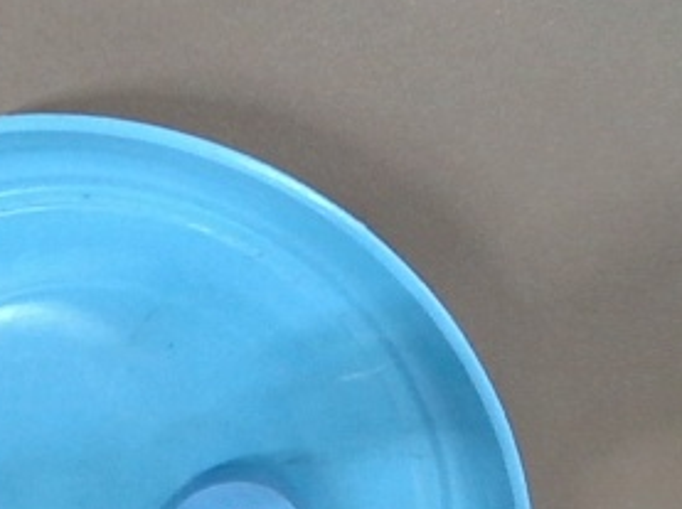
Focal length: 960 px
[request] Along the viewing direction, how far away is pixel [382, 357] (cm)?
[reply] 21 cm.
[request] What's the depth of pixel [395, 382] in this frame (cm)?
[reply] 21 cm.
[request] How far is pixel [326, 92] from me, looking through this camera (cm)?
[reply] 21 cm.
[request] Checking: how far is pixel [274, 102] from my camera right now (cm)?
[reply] 21 cm.
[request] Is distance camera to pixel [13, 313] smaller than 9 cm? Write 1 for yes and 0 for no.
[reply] 0
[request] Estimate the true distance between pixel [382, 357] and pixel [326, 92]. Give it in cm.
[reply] 6 cm.
